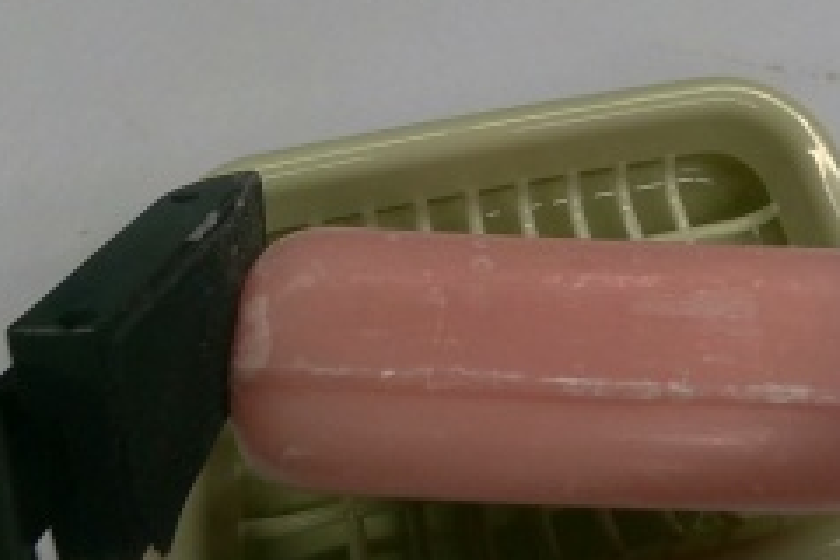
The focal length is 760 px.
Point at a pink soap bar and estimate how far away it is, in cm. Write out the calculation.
Pixel: (470, 369)
Endpoints: (583, 502), (594, 243)
Size in the image = sqrt((594 - 583)^2 + (502 - 243)^2) = 259 px
Physical size ≈ 2.7 cm
Depth = focal length * physical size / size in the image = 760 * 2.7 / 259 = 7.9 cm
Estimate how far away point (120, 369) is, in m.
0.06
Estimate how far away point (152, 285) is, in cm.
7.0
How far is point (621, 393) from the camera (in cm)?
7.5
